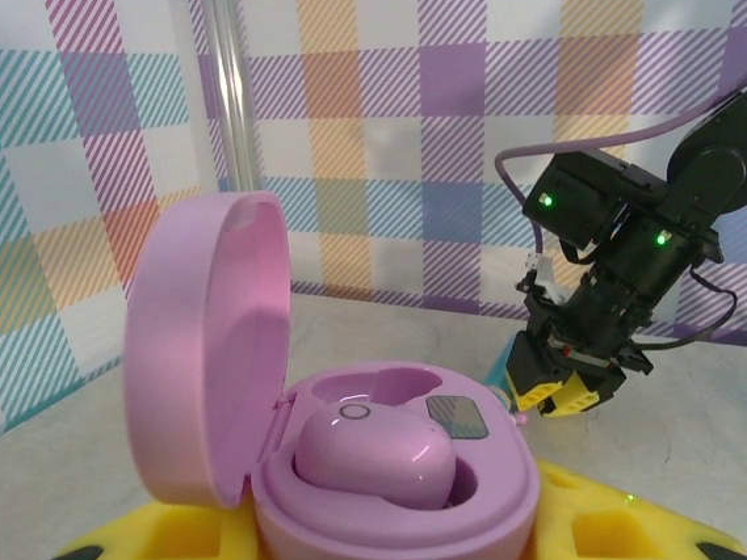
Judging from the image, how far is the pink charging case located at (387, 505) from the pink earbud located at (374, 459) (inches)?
0.2in.
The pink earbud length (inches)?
0.8in.
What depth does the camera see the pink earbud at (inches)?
2.5in.
